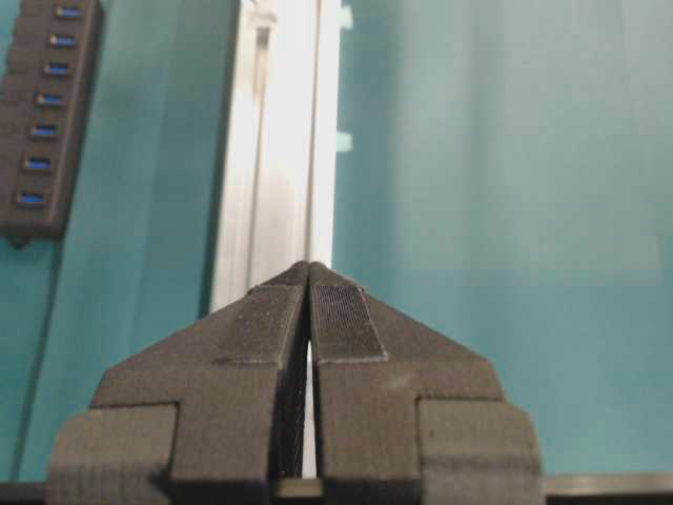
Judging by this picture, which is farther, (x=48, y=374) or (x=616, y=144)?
(x=616, y=144)

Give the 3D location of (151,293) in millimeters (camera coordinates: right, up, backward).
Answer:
(-93, -24, -362)

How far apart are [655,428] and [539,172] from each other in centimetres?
15.7

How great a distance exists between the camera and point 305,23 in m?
0.423

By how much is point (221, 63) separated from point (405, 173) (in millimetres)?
134

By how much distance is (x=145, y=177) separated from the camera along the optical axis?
387 millimetres

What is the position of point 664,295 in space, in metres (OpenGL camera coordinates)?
(0.194, -0.026, -0.380)

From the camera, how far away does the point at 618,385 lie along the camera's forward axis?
1.180 ft

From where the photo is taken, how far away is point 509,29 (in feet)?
1.450

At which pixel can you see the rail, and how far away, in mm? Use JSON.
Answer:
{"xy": [279, 158], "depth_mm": 390}

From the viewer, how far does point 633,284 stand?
1.250 ft

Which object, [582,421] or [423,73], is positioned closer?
[582,421]

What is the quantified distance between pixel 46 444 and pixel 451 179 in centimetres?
26.4

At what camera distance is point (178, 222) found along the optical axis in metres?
0.378

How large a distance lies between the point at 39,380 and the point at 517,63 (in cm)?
34.2

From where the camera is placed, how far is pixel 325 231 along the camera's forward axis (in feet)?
1.243

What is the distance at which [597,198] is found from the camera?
0.400m
